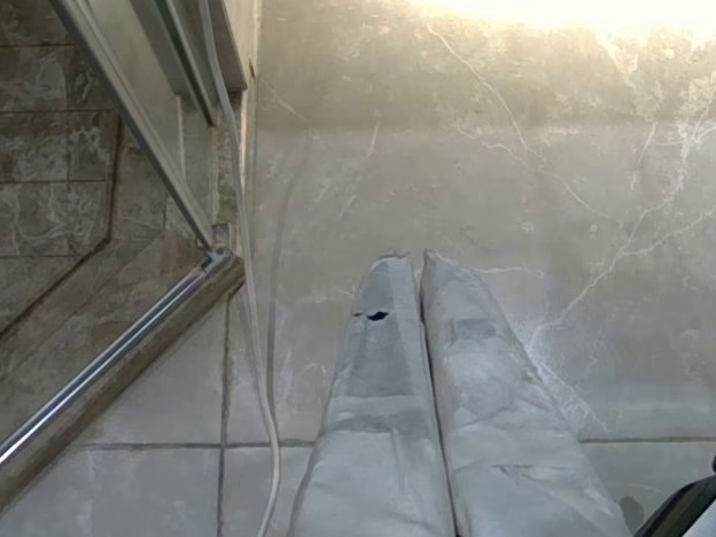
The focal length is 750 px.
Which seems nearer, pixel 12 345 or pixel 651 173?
pixel 12 345

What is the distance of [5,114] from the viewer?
2.455 ft

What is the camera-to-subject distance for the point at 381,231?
0.740 m

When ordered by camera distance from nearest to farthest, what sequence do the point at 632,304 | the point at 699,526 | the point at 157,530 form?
1. the point at 699,526
2. the point at 157,530
3. the point at 632,304

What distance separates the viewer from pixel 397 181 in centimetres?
75.8

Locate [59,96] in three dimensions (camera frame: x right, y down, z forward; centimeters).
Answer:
(-30.7, -17.3, 75.8)

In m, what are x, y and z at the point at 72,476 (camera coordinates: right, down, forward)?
(-0.258, 0.187, 0.645)

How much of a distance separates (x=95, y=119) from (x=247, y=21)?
0.596 ft

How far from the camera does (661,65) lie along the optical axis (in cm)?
80.1

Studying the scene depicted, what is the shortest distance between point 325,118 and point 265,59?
0.097 meters

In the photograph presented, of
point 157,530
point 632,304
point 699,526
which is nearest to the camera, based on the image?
point 699,526

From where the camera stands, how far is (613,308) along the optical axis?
714mm

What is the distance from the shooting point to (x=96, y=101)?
758 millimetres

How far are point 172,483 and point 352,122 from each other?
401 millimetres

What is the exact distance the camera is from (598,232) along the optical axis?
0.739 m

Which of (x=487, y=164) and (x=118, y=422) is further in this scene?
(x=487, y=164)

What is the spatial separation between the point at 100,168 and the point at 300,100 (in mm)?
215

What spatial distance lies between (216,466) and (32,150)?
1.192 ft

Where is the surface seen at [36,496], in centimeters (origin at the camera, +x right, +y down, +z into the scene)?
(-28.9, 20.3, 63.9)

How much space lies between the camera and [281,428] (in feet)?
2.207

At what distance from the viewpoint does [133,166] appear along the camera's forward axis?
0.736 metres

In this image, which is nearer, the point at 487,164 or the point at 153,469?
the point at 153,469

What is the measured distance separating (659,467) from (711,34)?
46.7cm
